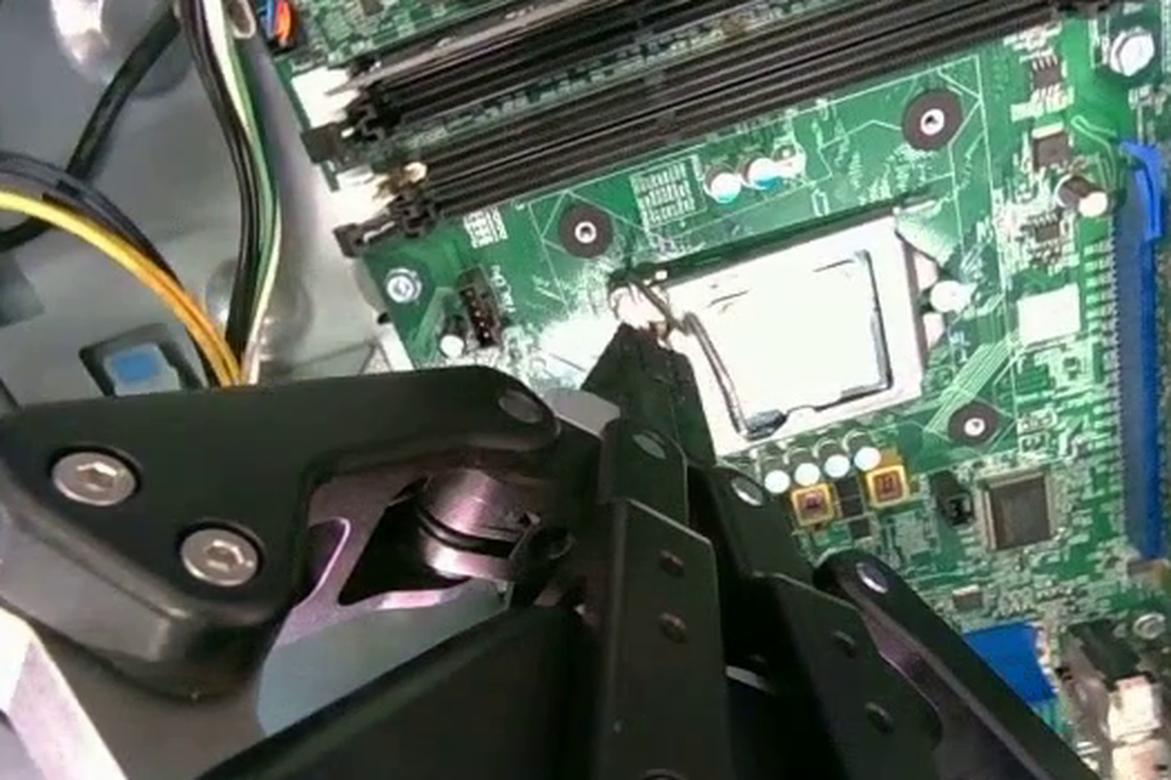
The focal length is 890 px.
Sliding the camera sideways to centre the motherboard located at [902, 168], which way should it move, right or left? Answer: right
To tow the motherboard located at [902, 168] toward the nearer side edge of the picture, do you pull it right? Answer: yes
